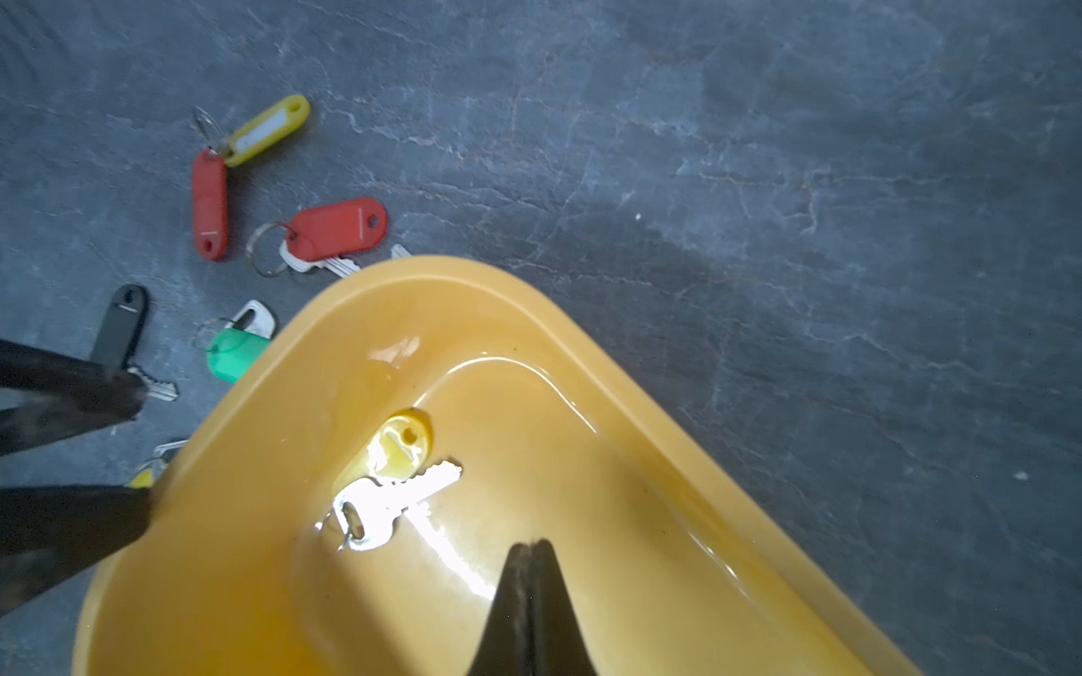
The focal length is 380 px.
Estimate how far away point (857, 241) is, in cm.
12.9
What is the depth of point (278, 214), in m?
0.181
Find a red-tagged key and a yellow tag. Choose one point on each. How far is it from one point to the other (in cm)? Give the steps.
Red-tagged key: pixel (332, 231), depth ≈ 16.9 cm
Yellow tag: pixel (275, 123), depth ≈ 17.8 cm
Gap in the image plane ≈ 5.9 cm
Depth gap = 17.8 - 16.9 = 0.9 cm
Total distance = √(gap in the image plane² + depth gap²) = √(5.9² + 0.9²) = 6.0 cm
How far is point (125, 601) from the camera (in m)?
0.103
